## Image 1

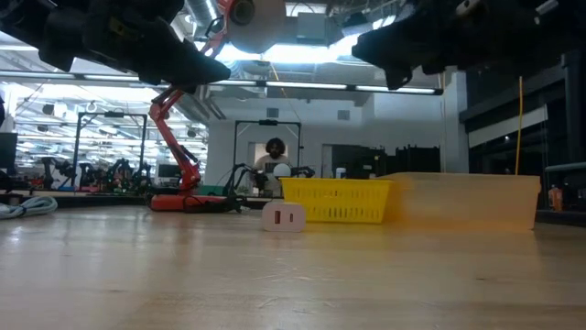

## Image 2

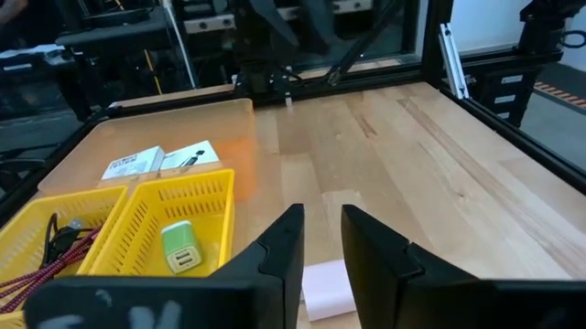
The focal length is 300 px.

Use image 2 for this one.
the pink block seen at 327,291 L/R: right
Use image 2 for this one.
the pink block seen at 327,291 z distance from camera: 22.9 cm
